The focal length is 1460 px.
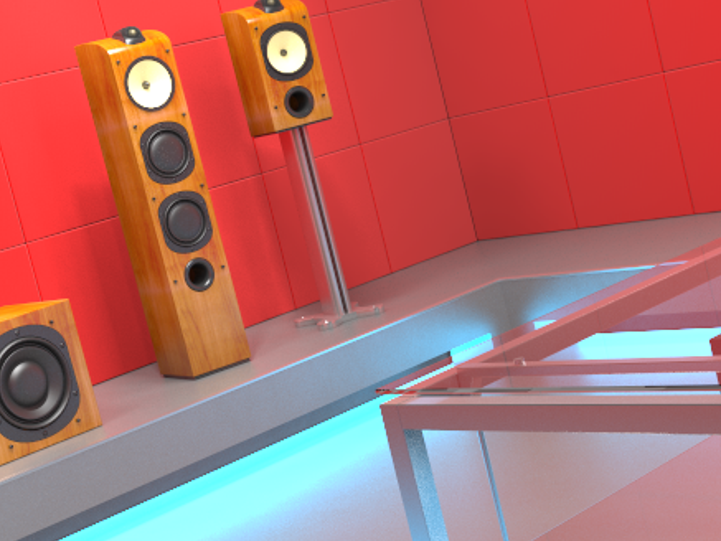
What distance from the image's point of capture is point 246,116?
4.75 m

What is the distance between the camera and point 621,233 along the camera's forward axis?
5.16 meters

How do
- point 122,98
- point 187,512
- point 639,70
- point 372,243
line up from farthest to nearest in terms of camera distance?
1. point 372,243
2. point 639,70
3. point 122,98
4. point 187,512

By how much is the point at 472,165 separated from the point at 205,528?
2578 millimetres

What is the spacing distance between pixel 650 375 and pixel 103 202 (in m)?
3.68

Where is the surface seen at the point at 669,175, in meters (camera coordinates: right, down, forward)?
(1.06, -0.33, 5.21)

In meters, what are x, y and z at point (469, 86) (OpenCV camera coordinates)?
(0.41, -0.71, 5.73)

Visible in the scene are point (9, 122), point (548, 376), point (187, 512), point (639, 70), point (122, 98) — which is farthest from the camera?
point (639, 70)

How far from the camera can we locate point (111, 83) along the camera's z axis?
420 centimetres

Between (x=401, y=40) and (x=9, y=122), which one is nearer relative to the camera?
(x=9, y=122)

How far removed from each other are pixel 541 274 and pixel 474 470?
1217mm

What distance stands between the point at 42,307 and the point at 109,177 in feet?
2.23

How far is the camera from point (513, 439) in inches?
149

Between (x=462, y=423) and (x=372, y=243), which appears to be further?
(x=372, y=243)

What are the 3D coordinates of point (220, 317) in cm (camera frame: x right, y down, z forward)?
(-42, 14, 433)

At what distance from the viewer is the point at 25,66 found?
455cm

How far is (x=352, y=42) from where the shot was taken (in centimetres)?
552

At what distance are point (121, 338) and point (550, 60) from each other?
1903 mm

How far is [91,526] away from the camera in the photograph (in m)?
3.89

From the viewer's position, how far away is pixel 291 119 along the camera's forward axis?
4576mm

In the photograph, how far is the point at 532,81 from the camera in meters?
5.51

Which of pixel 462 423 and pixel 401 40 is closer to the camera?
pixel 462 423

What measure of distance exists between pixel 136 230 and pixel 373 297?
105 centimetres
